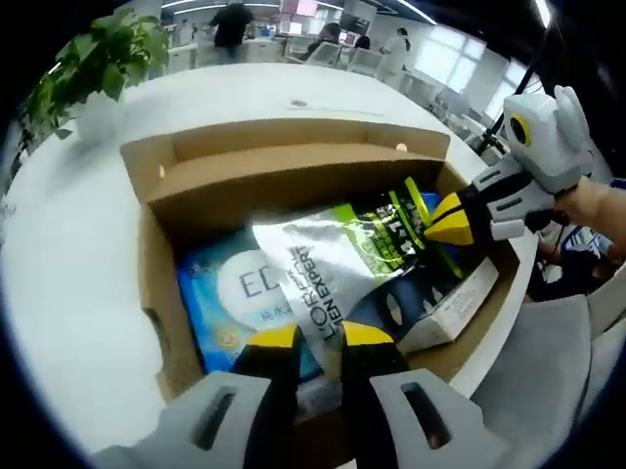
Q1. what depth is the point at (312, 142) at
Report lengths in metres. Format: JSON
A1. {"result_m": 0.28}

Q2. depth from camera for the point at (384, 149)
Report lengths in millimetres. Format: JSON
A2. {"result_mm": 252}

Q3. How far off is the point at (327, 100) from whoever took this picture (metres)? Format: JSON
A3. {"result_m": 0.46}

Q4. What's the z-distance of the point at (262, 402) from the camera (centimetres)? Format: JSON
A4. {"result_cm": 5}

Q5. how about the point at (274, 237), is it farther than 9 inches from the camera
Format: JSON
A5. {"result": false}

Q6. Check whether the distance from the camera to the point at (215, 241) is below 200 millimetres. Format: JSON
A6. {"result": true}

